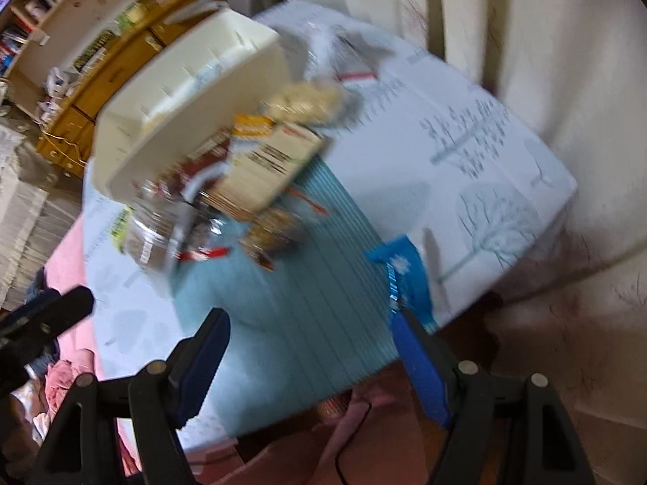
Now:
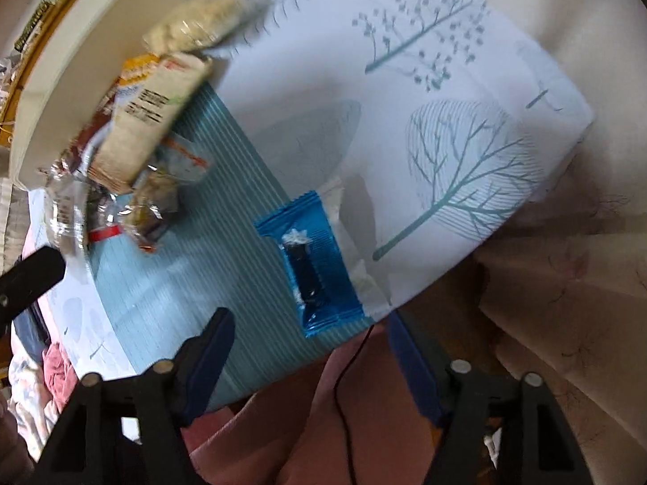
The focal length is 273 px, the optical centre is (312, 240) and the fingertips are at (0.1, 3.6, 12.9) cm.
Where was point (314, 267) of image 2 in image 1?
[408, 282]
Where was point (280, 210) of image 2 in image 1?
[381, 247]
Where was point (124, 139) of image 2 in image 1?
[250, 179]
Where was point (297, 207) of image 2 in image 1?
[395, 245]
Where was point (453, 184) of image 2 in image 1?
[485, 236]
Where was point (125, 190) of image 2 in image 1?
[249, 218]
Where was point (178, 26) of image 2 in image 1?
[298, 103]
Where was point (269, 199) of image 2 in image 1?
[368, 241]
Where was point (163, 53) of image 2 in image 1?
[278, 120]
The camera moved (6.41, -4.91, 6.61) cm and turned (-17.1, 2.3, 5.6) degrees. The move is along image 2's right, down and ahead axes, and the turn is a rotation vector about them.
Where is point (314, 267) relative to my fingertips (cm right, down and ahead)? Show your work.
Match in image 1: (408, 282)
Lens distortion: too large to triangulate
Depth by eye ≈ 13.8 cm
Right of the camera = (x - centre x) * depth / focal length = (314 - 312) * 13.8 / 273 = 0.1 cm
Down from the camera = (y - centre y) * depth / focal length = (267 - 240) * 13.8 / 273 = 1.4 cm
From the fingertips = (right, down, depth) - fingertips = (0.1, 1.4, 13.8) - (0.1, 3.6, 12.9) = (0.0, -2.2, 0.9) cm
If I closed now, would that point be between the fingertips? no
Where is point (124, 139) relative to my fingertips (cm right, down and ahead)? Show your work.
Match in image 1: (250, 179)
Lens distortion: too large to triangulate
Depth by eye ≈ 16.5 cm
Right of the camera ≈ -14.6 cm
Down from the camera ≈ -7.8 cm
From the fingertips = (right, down, depth) - fingertips = (-14.6, -7.8, 16.5) - (0.1, 3.6, 12.9) = (-14.7, -11.4, 3.6) cm
If I closed now, would that point be between the fingertips? no
